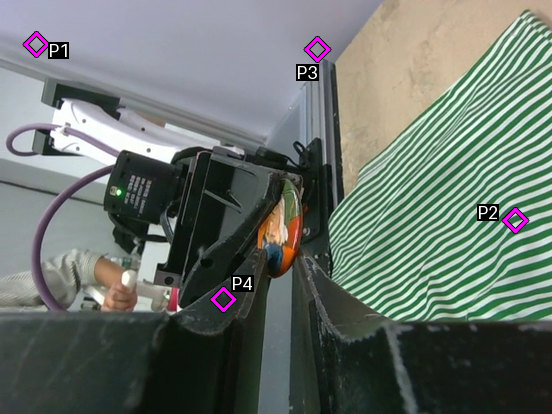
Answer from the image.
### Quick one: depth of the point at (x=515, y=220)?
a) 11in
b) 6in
a)

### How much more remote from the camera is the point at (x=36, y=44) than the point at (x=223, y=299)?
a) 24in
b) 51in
a)

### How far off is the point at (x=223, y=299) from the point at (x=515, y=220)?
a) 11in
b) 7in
a)

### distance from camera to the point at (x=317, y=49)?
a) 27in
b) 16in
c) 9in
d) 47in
a)

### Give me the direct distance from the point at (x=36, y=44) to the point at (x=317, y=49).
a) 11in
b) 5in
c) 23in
c)

